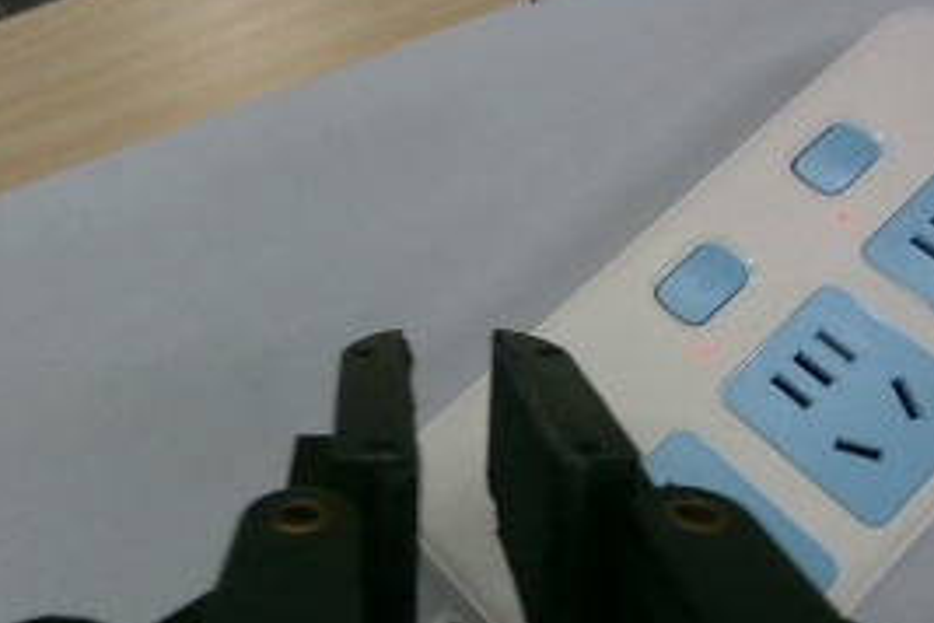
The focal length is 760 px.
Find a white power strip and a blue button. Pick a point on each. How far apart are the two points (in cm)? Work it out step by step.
White power strip: pixel (827, 330), depth ~ 14.0 cm
Blue button: pixel (837, 159), depth ~ 15.4 cm
Offset across the image ~ 3.7 cm
Depth offset = 15.4 - 14.0 = 1.4 cm
Straight-line distance = sqrt(offset across the image**2 + depth offset**2) = sqrt(3.7**2 + 1.4**2) = 4.0 cm
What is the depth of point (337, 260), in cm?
19.2
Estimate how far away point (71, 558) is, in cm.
16.7
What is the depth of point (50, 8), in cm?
27.3
